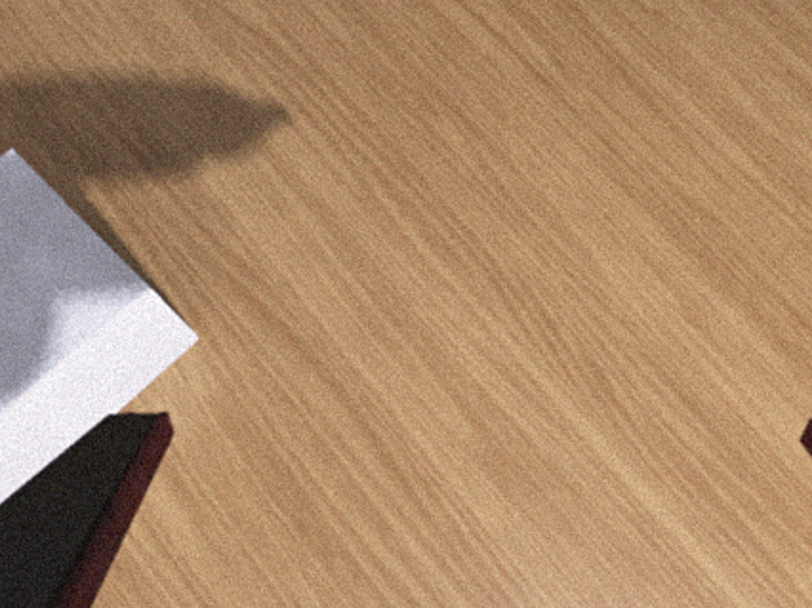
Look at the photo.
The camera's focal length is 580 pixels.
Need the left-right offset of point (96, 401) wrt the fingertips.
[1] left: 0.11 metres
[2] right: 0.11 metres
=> 1
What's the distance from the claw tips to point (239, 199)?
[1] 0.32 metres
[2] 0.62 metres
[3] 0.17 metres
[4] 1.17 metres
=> 3
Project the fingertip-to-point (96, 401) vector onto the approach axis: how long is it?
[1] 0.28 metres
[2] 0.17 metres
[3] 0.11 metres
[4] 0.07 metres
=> 4
